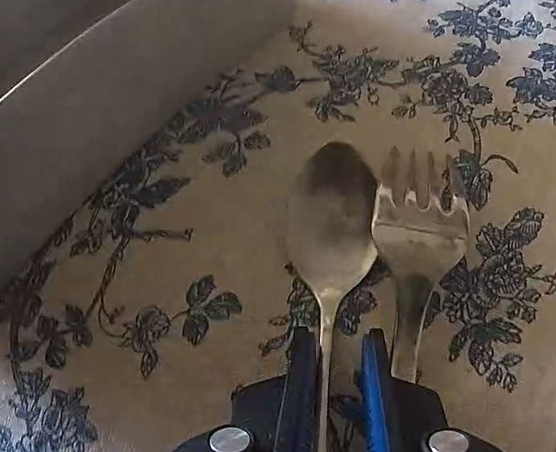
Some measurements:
Question: Estimate the true distance between the spot at (472, 337) and the spot at (79, 144).
Answer: 5 inches

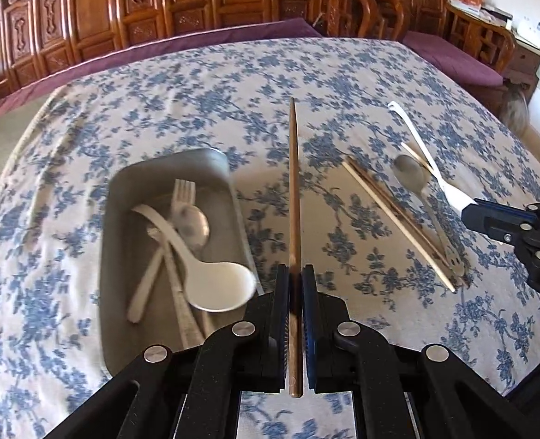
Question: Estimate the true distance between the spot at (248, 383) and the spot at (500, 334).
Answer: 11 inches

